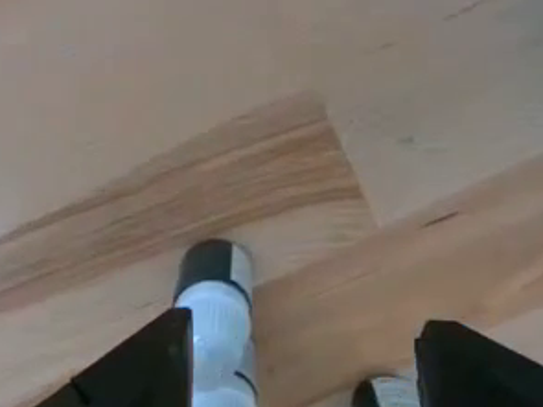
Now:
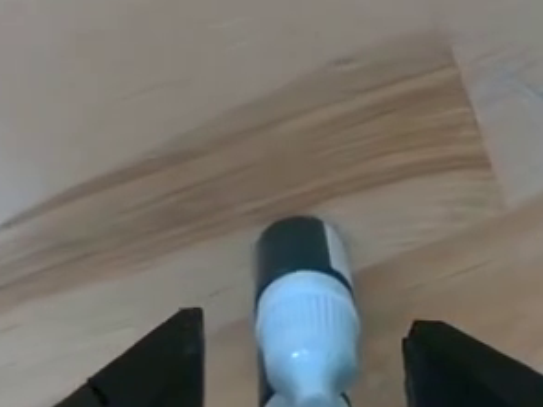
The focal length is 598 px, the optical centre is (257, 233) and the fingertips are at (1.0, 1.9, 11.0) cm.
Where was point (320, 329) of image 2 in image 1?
[214, 323]
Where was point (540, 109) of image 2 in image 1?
[398, 152]
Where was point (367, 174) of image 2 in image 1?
[268, 204]
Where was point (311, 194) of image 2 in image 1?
[225, 220]
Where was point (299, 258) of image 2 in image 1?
[206, 273]
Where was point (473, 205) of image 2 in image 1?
[353, 227]
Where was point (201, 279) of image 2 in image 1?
[138, 292]
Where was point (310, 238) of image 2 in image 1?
[220, 256]
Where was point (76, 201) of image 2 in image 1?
[38, 230]
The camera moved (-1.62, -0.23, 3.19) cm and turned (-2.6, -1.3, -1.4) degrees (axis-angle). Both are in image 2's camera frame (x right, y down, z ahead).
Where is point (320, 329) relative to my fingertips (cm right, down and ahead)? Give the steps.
Match in image 1: (214, 323)
Lens distortion: small
With the camera's turn undone = (214, 323) rotated by (2.6, 1.3, 1.4) degrees = (226, 294)
Shift in x = 226 - 320 = -94 px
Pixels from centre = 226 - 257 = -31 px
Depth = (focal length * move right - pixels from centre * move ahead) / shift = (598 * (-1.62) - (-31) * 3.19) / (-94) = (-968.76 - (-98.89)) / (-94) = -869.87 / (-94) = 9.3 cm
Right of the camera = (x - centre x) * depth / focal length = (320 - 257) * 9.3 / 598 = 1.0 cm
Down from the camera = (y - centre y) * depth / focal length = (329 - 233) * 9.3 / 598 = 1.5 cm
From the fingertips = (right, down, depth) - fingertips = (1.0, 1.5, 9.3) - (1.0, 1.9, 11.0) = (0.0, -0.4, -1.7) cm
Would closing now pinch that exact spot? yes
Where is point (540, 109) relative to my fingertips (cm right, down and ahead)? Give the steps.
Match in image 1: (398, 152)
Lens distortion: small
With the camera's turn undone = (398, 152) rotated by (2.6, 1.3, 1.4) degrees = (416, 127)
Shift in x = 416 - 540 = -124 px
Pixels from centre = 416 - 257 = 159 px
Depth = (focal length * move right - pixels from centre * move ahead) / shift = (598 * (-1.62) - 159 * 3.19) / (-124) = (-968.76 - 507.21) / (-124) = -1475.97 / (-124) = 11.9 cm
Right of the camera = (x - centre x) * depth / focal length = (540 - 257) * 11.9 / 598 = 5.6 cm
Down from the camera = (y - centre y) * depth / focal length = (109 - 233) * 11.9 / 598 = -2.5 cm
From the fingertips = (right, down, depth) - fingertips = (5.6, -2.5, 11.9) - (1.0, 1.9, 11.0) = (4.6, -4.4, 0.9) cm
Would closing now pinch that exact spot? no
